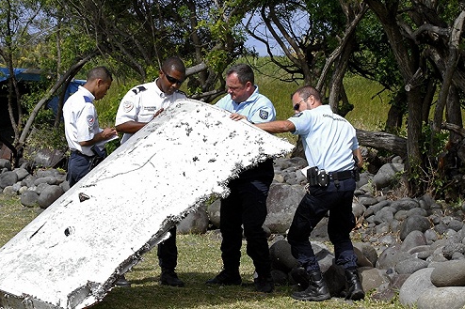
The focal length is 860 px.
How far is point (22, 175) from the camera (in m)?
16.750
